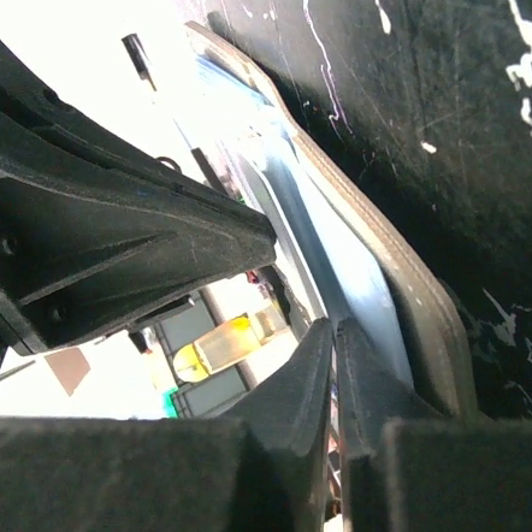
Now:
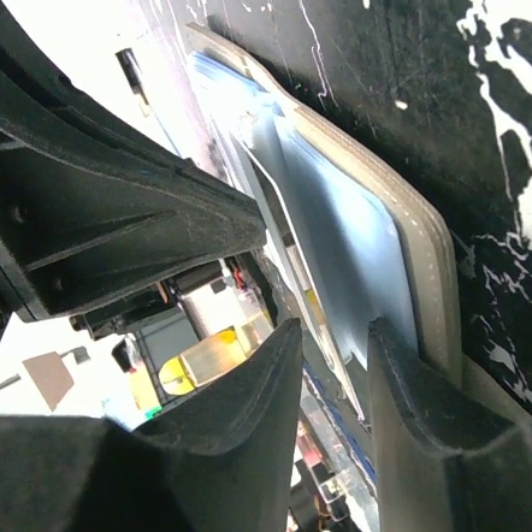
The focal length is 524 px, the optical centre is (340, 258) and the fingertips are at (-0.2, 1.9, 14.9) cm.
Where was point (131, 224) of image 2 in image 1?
[130, 248]
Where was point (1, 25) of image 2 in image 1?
out of view
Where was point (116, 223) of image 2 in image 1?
[113, 248]
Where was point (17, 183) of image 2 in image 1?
[3, 214]
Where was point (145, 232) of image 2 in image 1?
[145, 256]
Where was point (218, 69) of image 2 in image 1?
[219, 75]
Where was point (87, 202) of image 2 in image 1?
[81, 228]
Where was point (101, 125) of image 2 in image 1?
[92, 144]
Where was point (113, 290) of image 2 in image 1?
[115, 318]
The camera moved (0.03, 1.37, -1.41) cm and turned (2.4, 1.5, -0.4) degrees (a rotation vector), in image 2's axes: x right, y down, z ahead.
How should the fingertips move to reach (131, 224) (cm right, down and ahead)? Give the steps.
In image 1: (130, 248)
Lens distortion: small
Corrected for the turn = (130, 248) rotated by (-2.4, -1.5, 0.4) degrees = (114, 268)
Parallax in y = 268 − 224 = 44 px
Pixels from centre = 268 − 258 = 10 px
Depth = (focal length × move down − pixels from centre × move ahead) / parallax = (524 × 1.37 − 10 × (-1.41)) / 44 = (717.88 − (-14.1)) / 44 = 731.98 / 44 = 16.6 cm
Right of the camera = (x − centre x) × depth / focal length = (131 − 340) × 16.6 / 524 = -6.6 cm
Down from the camera = (y − centre y) × depth / focal length = (224 − 258) × 16.6 / 524 = -1.1 cm
Offset = (right, down, depth) − fingertips = (-6.6, -1.1, 16.6) − (-0.2, 1.9, 14.9) = (-6.4, -3.0, 1.7) cm
Would the fingertips close on that exact spot? no
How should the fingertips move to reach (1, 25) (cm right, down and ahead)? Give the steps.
In image 1: out of view, so can't triangulate
Estimated depth ≈ 15.2 cm
Right of the camera ≈ -10.0 cm
Down from the camera ≈ -6.8 cm
Offset = (right, down, depth) − fingertips = (-10.0, -6.8, 15.2) − (-0.2, 1.9, 14.9) = (-9.8, -8.7, 0.3) cm
Would the fingertips close on that exact spot? no
